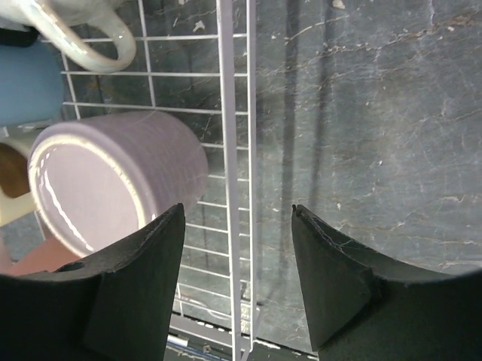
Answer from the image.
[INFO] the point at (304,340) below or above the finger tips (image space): below
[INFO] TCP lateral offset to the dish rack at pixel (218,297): left 2.6 centimetres
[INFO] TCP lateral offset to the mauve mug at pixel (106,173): left 7.4 centimetres
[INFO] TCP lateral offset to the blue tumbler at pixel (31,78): left 16.7 centimetres
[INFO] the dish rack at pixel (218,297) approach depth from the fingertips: 3.7 centimetres
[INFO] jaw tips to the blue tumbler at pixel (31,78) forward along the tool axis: 13.2 centimetres
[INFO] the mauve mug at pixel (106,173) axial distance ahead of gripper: 2.8 centimetres
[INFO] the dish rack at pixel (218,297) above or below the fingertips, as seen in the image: below
